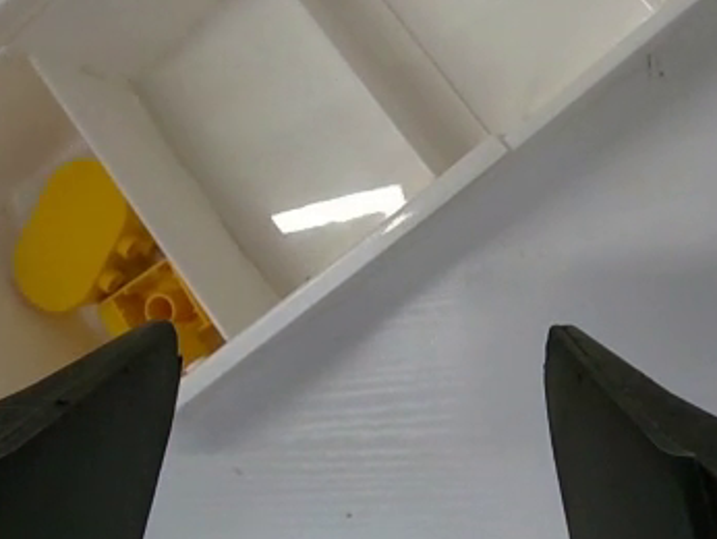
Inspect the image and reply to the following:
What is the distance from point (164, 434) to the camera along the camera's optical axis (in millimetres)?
146

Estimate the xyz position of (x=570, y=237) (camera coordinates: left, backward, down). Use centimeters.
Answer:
(-8.1, -30.6, -1.2)

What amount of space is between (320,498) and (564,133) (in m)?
0.175

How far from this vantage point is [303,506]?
13.30 inches

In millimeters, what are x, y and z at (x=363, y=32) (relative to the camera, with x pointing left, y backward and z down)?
(-2, -319, -94)

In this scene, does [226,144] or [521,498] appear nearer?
[521,498]

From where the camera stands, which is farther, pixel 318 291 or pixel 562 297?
pixel 562 297

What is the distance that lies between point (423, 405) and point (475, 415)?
21mm

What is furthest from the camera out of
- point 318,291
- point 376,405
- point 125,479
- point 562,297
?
point 376,405

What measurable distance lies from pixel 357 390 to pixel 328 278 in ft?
0.346

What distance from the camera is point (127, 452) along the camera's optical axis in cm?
12.6

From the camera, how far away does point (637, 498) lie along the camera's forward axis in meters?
0.093

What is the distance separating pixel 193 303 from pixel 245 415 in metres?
0.055

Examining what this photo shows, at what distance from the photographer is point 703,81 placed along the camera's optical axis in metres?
0.291

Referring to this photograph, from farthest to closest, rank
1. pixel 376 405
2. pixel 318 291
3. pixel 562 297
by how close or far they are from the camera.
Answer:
pixel 376 405 → pixel 562 297 → pixel 318 291

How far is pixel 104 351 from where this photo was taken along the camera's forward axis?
12.9 centimetres

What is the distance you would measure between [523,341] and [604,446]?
207 mm

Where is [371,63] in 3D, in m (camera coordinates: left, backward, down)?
(-0.005, -0.318, -0.081)

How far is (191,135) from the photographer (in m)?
0.339

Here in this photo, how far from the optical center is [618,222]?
0.301m

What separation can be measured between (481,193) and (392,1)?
0.276 feet

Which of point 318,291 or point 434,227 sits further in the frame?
point 434,227

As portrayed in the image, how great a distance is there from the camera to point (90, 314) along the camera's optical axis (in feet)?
1.100
